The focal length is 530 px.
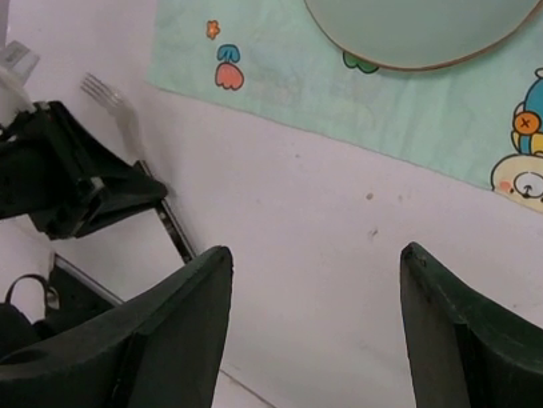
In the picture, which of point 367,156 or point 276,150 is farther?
point 276,150

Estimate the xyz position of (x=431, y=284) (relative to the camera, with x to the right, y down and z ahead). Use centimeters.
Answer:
(3.3, 1.6, 10.5)

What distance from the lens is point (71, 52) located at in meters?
0.592

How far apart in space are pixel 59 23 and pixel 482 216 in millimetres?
502

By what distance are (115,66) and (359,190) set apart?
0.303 m

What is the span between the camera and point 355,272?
0.395 metres

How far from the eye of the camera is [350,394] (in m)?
0.412

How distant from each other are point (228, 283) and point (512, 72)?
248mm

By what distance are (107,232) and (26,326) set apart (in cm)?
11.9

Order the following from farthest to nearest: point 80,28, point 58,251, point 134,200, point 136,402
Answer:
point 58,251, point 80,28, point 134,200, point 136,402

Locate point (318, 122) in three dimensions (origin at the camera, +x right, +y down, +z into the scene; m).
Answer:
(0.036, -0.063, 0.400)

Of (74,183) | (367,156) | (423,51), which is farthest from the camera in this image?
(74,183)

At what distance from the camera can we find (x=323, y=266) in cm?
41.4

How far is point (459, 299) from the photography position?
9.6 cm

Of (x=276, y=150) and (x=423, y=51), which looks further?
(x=276, y=150)

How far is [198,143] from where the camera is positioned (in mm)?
485

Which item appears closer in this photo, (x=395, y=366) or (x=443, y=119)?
(x=443, y=119)

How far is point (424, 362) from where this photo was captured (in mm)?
104

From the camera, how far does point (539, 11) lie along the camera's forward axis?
0.291 meters

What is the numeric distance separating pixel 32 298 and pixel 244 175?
0.391 meters

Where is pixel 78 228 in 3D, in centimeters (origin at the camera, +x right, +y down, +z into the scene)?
(-15.4, 1.9, 44.5)

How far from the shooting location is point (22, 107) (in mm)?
437

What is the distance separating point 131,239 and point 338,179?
0.856ft
